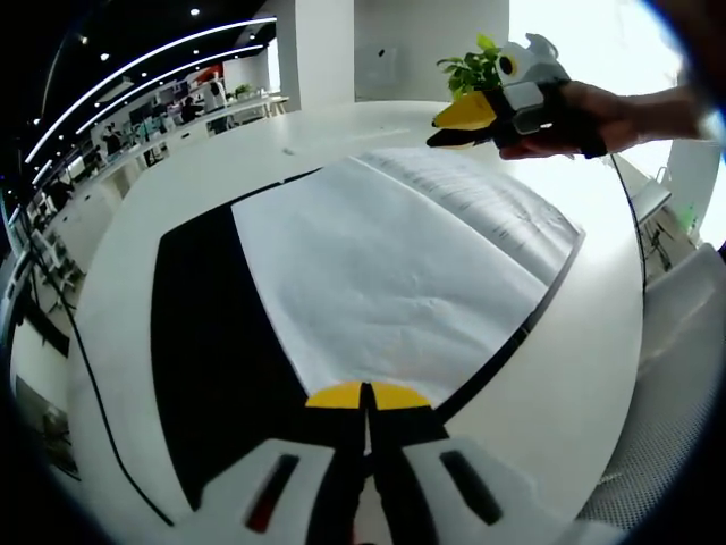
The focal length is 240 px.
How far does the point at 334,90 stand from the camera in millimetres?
2203

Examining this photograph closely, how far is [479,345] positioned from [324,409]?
0.10 meters

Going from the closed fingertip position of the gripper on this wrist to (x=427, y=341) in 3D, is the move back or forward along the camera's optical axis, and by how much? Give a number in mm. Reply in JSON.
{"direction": "forward", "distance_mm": 22}

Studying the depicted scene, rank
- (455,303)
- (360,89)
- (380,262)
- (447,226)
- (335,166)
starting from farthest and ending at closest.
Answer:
(360,89) → (335,166) → (447,226) → (380,262) → (455,303)

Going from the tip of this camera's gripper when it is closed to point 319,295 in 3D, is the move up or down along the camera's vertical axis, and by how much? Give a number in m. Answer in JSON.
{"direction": "up", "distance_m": 0.042}

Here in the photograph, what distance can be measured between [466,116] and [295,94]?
2.84 metres

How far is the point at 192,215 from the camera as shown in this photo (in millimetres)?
256

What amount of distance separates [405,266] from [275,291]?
99mm

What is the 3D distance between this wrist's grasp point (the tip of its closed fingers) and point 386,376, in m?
0.01

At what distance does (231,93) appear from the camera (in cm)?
328.6

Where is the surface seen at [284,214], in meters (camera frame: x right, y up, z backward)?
(-0.085, 0.061, -0.235)

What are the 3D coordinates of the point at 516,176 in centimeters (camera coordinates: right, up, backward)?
(26.3, 16.7, -33.3)

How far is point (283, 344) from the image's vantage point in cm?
13.8

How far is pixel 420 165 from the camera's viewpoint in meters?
0.30

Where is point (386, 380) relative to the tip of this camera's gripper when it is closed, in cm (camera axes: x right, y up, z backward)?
(0.8, -0.1, -0.6)

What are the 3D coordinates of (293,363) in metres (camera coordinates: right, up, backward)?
(-0.043, -0.054, -0.129)

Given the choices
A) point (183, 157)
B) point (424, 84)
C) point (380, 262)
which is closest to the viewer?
point (380, 262)

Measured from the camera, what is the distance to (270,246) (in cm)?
20.1

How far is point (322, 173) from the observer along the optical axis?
295 mm

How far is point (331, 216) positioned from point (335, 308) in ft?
0.35

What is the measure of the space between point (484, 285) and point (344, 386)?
124 mm

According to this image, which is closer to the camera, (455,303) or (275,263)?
(455,303)

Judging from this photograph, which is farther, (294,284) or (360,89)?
(360,89)

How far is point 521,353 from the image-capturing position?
0.13m

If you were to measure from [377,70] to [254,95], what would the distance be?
230.4cm

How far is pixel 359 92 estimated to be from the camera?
2.85 m

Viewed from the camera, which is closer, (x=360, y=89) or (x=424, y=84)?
(x=424, y=84)
